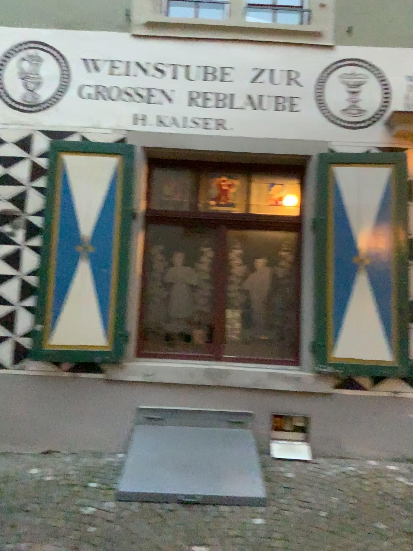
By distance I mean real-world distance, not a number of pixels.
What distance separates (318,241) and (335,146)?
881 mm

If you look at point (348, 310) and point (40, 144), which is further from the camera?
point (40, 144)

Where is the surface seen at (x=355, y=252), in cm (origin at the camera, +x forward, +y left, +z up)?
(390, -126, 15)

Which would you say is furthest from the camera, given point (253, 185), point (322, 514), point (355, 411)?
point (253, 185)

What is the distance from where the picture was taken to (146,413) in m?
3.83

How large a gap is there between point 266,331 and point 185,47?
272cm

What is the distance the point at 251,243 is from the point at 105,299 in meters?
1.42

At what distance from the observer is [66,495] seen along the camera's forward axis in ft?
10.1

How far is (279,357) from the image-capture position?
13.5ft

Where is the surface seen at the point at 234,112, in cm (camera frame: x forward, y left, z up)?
(420, -26, 144)

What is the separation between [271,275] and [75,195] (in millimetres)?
1886

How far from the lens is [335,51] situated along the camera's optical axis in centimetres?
425

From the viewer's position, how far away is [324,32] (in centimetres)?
427

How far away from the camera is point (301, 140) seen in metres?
4.15

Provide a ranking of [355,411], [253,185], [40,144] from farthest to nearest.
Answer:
1. [253,185]
2. [40,144]
3. [355,411]

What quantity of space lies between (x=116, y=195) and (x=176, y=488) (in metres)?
2.38

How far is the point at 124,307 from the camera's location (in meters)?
3.91

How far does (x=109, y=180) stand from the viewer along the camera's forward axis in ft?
13.3

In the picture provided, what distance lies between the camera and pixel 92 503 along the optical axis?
295cm

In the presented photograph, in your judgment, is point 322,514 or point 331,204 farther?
point 331,204

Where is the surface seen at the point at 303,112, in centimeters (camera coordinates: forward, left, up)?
(418, -89, 143)

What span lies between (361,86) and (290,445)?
3217 mm

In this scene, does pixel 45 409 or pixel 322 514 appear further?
pixel 45 409
